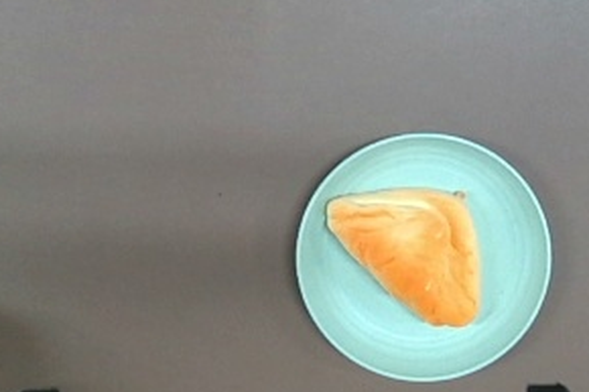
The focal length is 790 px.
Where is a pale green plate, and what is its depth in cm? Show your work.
Location: (358, 315)
Edge pixels: (297, 257), (549, 257)
Apparent size = 549 - 297 = 252 px
Physical size ≈ 20.1 cm
Distance = focal length * physical size / apparent size = 790 * 20.1 / 252 = 63.0 cm
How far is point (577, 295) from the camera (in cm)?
64.2
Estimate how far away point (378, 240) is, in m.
0.602
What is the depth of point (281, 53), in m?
0.628
